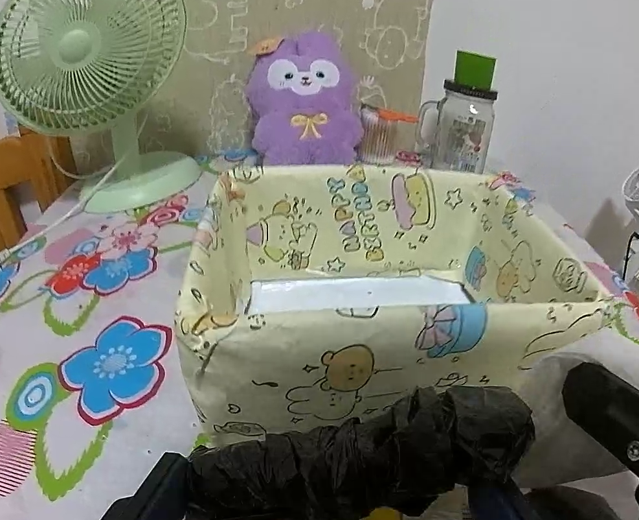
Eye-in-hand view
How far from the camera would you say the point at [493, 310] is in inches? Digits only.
5.5
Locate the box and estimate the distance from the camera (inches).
[388, 351], 5.4 in
